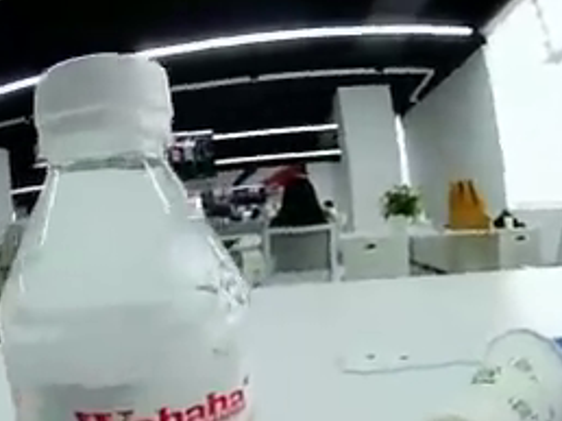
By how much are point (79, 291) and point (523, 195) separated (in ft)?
14.477

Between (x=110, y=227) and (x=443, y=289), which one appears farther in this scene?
(x=443, y=289)

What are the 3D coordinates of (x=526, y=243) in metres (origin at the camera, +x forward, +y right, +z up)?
(2.986, 1.801, -0.169)

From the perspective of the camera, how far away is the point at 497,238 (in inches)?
118.83

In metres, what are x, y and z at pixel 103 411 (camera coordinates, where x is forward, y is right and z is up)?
(0.075, -0.032, -0.038)

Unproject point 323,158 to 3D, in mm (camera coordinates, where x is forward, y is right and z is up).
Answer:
(5461, 519, 618)

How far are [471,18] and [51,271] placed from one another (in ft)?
16.545

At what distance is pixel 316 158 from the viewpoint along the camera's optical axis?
545.9cm

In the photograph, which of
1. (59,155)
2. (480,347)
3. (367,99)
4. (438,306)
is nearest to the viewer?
(59,155)

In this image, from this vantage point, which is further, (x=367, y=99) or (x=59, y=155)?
(x=367, y=99)

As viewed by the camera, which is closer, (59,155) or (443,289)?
(59,155)

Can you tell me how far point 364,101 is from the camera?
513.3 cm

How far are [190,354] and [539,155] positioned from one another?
165.63 inches

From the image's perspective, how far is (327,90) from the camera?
537.2 cm

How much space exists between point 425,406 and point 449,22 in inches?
184.55

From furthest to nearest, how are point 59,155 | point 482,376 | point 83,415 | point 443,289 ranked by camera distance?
point 443,289
point 482,376
point 59,155
point 83,415

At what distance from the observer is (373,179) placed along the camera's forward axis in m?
5.097

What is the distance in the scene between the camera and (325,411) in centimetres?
33.6

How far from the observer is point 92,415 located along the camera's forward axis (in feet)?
0.246

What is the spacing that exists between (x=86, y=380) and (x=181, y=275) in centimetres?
2.9

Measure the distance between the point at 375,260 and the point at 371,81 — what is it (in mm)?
2796

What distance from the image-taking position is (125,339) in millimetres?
80

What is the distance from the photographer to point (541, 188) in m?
3.559
